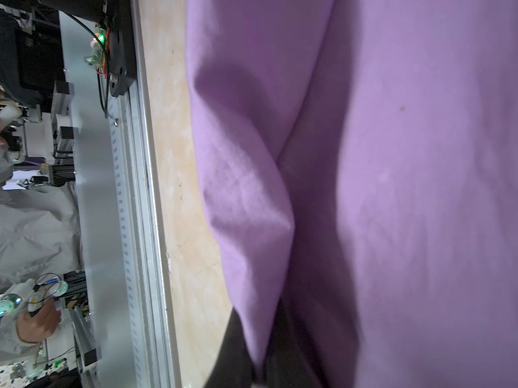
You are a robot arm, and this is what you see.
Query: At what distance from the camera does the cloth at pixel (383, 109) appear (centimetres)? Roughly is fine. Return JSON.
Result: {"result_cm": 6}
Query: how much do we translate the arm in the plane normal to the approach direction to target the cloth at pixel (383, 109)
Use centimetres. Roughly is fine. Return JSON. Positive means right and up.
Result: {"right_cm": 3, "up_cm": 8}
